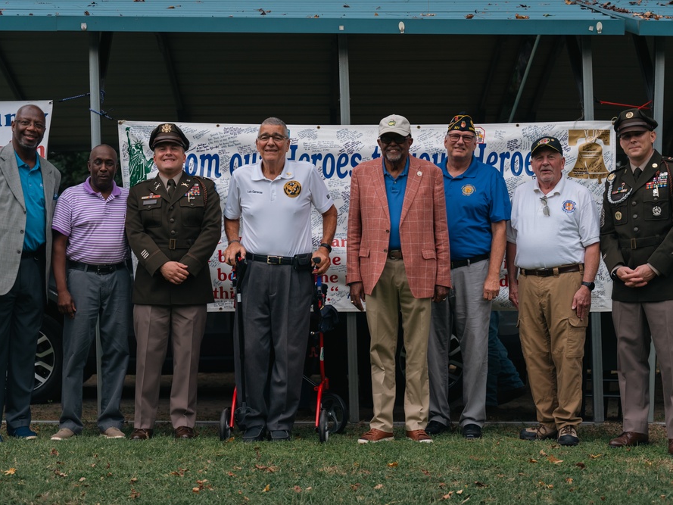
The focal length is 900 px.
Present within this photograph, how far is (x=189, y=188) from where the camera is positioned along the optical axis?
19.9ft

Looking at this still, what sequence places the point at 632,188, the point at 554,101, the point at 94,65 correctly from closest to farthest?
1. the point at 632,188
2. the point at 94,65
3. the point at 554,101

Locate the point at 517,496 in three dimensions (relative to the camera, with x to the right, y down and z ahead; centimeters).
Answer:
(89, 119, 439)

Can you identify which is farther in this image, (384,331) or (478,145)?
(478,145)

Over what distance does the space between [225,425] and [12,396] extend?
148 centimetres

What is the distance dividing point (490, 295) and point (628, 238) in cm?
97

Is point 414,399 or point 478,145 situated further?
point 478,145

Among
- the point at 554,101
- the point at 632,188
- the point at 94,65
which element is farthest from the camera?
the point at 554,101

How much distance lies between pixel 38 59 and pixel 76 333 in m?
3.68

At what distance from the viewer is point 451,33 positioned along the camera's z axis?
678 centimetres

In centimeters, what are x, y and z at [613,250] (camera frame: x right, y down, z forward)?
(176, -1, 570)

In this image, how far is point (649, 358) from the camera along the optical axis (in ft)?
23.1

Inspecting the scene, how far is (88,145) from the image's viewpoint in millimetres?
10574

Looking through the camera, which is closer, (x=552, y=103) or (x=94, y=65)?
(x=94, y=65)

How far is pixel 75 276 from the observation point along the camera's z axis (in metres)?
6.11

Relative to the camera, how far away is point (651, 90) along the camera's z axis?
284 inches

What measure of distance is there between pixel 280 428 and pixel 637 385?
231 centimetres

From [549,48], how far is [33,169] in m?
4.90

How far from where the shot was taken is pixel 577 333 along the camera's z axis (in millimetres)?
5871

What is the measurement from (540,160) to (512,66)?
3207mm

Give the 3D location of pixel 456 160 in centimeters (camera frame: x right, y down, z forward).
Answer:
(84, -64, 623)

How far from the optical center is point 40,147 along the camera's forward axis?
706 cm

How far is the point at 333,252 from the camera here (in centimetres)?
706
